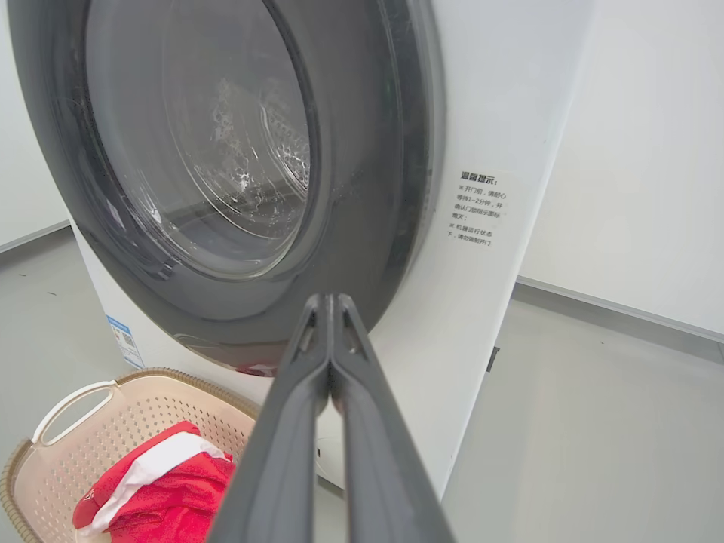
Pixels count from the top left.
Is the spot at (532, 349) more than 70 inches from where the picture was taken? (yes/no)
No.

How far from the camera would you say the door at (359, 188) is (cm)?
22.7 centimeters from the camera.

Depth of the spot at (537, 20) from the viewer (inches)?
Roughly 7.5 inches from the viewpoint.

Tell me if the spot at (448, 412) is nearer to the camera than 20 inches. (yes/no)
Yes.

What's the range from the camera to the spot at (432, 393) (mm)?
Approximately 313 millimeters.

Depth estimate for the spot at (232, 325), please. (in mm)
Maybe 343 millimeters.

